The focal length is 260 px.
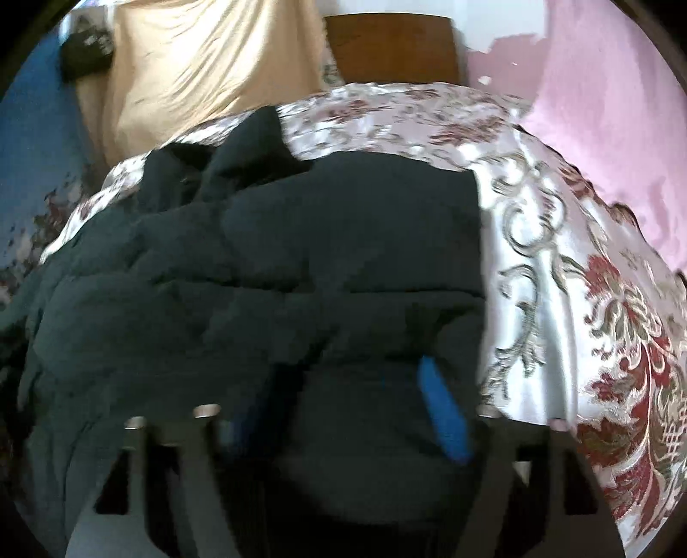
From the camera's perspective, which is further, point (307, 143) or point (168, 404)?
point (307, 143)

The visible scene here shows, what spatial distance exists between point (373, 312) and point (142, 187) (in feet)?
1.102

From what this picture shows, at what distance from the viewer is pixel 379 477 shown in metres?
0.072

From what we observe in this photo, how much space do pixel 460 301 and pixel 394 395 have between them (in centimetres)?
5.3

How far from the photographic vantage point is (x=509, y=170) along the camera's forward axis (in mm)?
206

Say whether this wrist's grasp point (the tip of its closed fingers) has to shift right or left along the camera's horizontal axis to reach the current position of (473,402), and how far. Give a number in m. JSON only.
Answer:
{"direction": "right", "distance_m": 0.043}

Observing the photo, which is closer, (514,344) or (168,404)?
(168,404)

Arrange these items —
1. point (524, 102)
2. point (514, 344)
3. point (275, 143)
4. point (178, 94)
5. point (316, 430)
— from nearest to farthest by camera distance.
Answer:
point (316, 430)
point (514, 344)
point (275, 143)
point (524, 102)
point (178, 94)

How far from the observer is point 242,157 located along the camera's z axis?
0.221m

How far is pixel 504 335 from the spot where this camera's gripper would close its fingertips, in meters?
0.091

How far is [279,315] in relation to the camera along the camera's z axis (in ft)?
0.401

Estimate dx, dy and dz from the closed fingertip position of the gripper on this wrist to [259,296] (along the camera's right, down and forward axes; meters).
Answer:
(-0.044, -0.034, 0.001)

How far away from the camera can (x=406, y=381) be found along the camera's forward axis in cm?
10.5

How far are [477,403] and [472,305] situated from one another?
52 millimetres

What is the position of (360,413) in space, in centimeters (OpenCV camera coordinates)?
(0.6, 4.7, 9.5)

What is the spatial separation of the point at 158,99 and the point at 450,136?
3.897 feet

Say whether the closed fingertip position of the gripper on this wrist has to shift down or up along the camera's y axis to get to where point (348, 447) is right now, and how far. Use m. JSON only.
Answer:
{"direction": "down", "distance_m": 0.020}

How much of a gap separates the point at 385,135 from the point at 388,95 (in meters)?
0.425

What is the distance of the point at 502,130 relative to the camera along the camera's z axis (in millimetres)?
288

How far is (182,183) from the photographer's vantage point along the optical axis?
25.2 cm

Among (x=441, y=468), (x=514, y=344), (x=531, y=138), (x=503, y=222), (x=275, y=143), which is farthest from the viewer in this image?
(x=531, y=138)

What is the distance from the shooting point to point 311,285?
134mm

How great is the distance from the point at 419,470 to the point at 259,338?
0.087 metres

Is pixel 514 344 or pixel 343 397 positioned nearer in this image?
pixel 343 397

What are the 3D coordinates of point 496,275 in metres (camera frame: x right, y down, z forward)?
(0.102, -0.010, 0.158)

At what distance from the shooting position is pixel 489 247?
0.175 metres

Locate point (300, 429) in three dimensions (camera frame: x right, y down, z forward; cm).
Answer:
(-1.7, 5.3, 9.1)
